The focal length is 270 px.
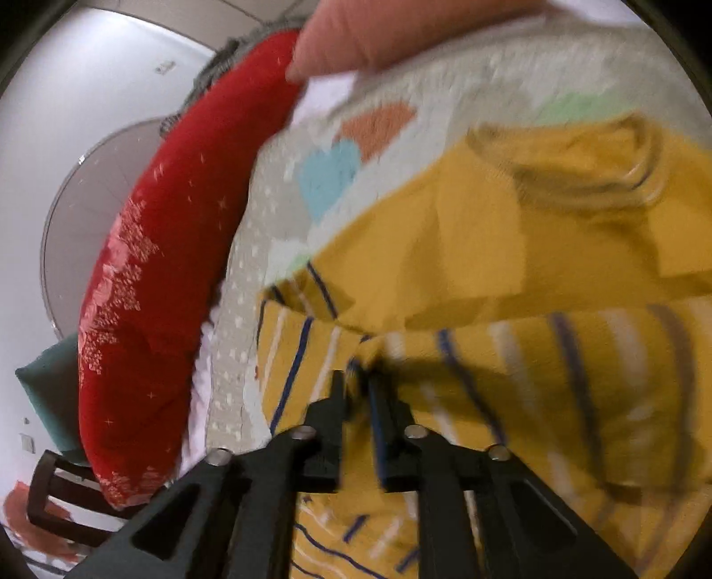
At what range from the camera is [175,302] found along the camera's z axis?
33.6 centimetres

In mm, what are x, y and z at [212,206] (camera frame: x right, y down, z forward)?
(-200, -145, 342)

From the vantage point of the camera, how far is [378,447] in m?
0.08

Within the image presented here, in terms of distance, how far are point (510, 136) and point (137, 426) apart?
58.8 cm

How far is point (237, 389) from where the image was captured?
0.27 metres

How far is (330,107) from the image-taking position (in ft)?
1.11

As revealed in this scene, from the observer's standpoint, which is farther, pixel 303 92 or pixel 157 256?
pixel 303 92

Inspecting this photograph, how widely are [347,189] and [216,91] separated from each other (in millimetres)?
434

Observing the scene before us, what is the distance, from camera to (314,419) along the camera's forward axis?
8.9 centimetres

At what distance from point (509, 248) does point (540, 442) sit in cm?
9.3

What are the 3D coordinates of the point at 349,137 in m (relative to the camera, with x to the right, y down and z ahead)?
(-0.001, -0.172, 0.240)

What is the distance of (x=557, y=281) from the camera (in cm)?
10.0

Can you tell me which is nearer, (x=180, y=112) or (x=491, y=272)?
(x=491, y=272)

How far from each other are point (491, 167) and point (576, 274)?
8.0 cm

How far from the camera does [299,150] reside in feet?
1.00

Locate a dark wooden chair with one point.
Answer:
[64, 495]

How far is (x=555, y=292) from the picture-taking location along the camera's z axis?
0.329 feet

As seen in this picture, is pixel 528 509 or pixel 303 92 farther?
pixel 303 92
